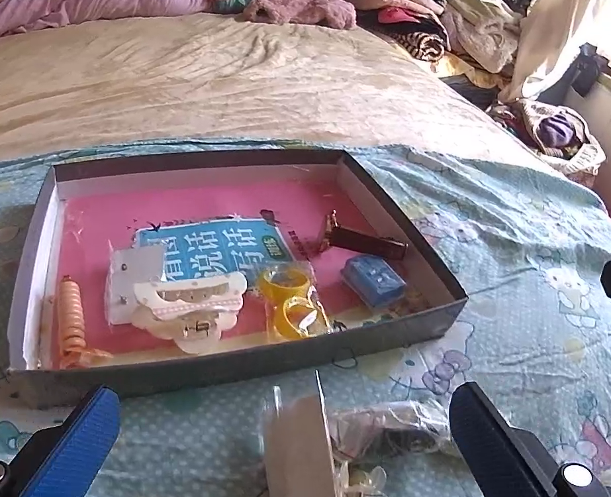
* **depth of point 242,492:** 18.3 cm.
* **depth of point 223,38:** 97.9 cm.
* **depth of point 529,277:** 37.6 cm.
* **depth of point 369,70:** 92.3 cm.
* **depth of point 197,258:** 30.8 cm.
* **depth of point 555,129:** 138.5 cm.
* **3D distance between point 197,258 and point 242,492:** 18.0 cm.
